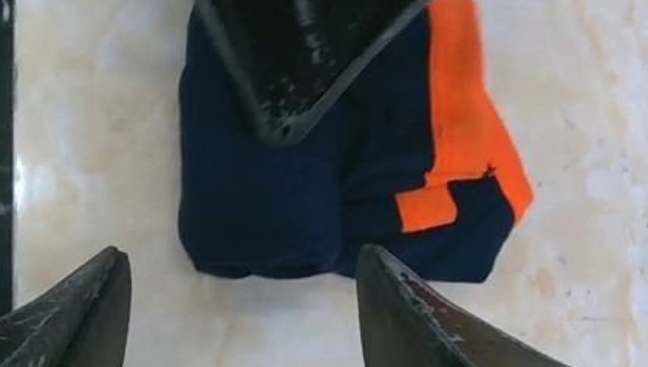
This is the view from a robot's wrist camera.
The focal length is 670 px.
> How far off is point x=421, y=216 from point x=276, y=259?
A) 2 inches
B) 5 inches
A
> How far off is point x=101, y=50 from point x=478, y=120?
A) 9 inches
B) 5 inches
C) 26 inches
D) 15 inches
B
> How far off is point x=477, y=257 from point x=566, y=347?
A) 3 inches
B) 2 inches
A
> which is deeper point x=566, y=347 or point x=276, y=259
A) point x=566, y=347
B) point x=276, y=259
A
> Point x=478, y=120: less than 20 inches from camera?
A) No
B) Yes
B
